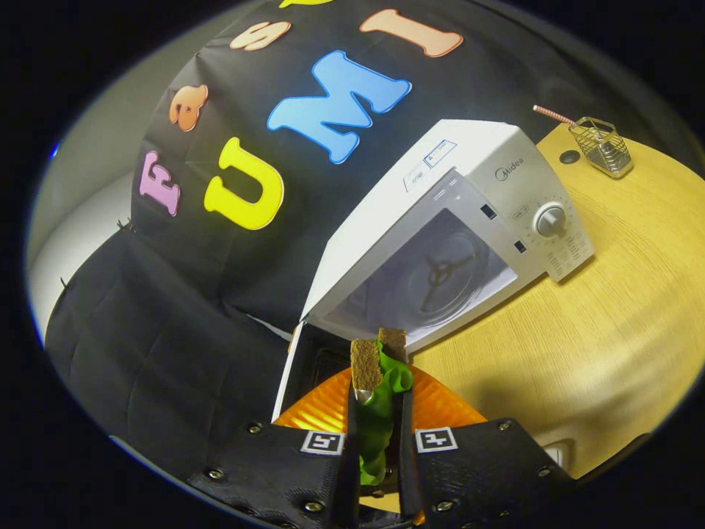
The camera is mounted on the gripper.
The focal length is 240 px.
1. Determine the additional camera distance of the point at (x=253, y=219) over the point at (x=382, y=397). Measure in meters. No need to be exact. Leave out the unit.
0.68
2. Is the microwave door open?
Yes, it's open.
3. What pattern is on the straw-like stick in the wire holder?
Red and white stripes
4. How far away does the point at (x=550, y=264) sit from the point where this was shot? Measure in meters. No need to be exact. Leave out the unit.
0.22
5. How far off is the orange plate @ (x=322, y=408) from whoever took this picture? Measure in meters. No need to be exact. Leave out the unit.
0.09
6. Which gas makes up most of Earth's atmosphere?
Nitrogen
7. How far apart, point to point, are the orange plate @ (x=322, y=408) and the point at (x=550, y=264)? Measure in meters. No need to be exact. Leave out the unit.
0.29
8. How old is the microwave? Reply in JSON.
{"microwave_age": null, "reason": "can't tell from the photo"}
